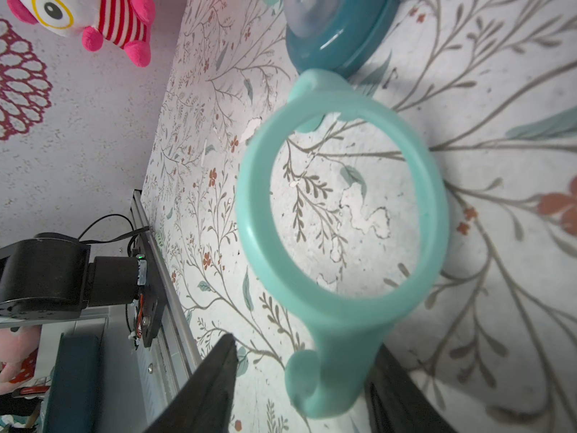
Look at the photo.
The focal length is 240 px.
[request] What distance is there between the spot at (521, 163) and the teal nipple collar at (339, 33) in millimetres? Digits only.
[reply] 91
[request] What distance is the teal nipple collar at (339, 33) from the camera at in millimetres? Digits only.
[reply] 112
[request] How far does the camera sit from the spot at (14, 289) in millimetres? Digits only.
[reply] 260
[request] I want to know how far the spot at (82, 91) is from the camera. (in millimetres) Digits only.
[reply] 505
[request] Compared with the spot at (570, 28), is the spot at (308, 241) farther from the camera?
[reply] yes
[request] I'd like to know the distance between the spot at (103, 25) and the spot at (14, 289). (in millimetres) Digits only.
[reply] 406
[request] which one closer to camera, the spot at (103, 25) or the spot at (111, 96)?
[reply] spot at (103, 25)
